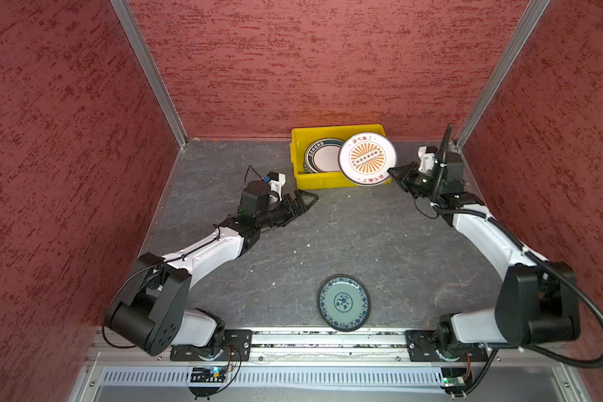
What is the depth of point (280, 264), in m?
0.897
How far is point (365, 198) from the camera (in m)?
1.069
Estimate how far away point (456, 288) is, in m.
0.858
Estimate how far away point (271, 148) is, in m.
1.227
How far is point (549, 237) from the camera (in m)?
0.811
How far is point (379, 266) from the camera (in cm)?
89.8
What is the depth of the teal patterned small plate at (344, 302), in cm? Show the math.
Edge pixels: (318, 302), (370, 302)
True span ≈ 14.7 cm
Apparent span = 370 − 318 = 52 px
Focal length ≈ 290 px
Depth = focal length × true span / apparent span = 290 × 14.7 / 52 = 82.0 cm
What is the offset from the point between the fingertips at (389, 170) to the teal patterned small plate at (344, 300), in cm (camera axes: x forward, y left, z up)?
-4.7, 14.0, -37.1
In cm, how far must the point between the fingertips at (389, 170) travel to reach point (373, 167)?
4.7
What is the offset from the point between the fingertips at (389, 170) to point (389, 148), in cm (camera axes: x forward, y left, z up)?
3.2, -1.1, 6.9
